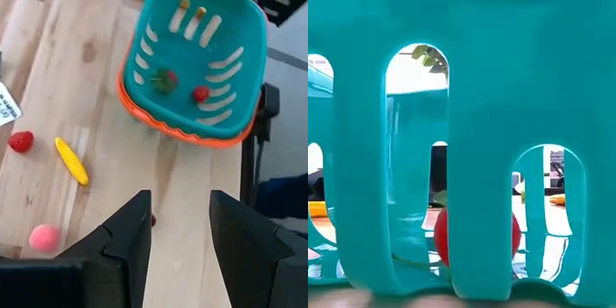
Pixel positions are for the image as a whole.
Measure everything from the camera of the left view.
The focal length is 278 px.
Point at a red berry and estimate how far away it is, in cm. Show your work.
Pixel: (21, 140)
Endpoints: (21, 132), (21, 153)
Size in the image = 153 − 132 = 21 px
True size ≈ 2.5 cm
Depth = focal length × true size ÷ size in the image = 278 × 2.5 ÷ 21 = 33.1 cm
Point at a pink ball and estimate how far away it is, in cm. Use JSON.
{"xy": [45, 238], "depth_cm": 29.9}
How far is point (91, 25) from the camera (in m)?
0.401
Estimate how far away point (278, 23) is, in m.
0.783
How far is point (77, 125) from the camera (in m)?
0.358
